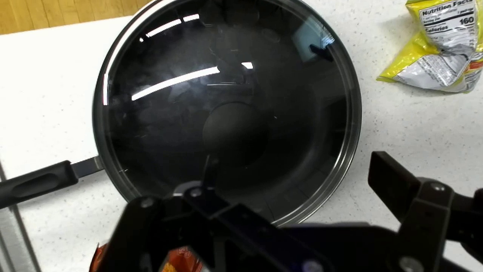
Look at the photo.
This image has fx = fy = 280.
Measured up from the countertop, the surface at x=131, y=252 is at 10.8 inches.
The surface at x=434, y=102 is 0.0 inches above the countertop.
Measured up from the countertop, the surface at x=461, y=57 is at 2.3 inches.
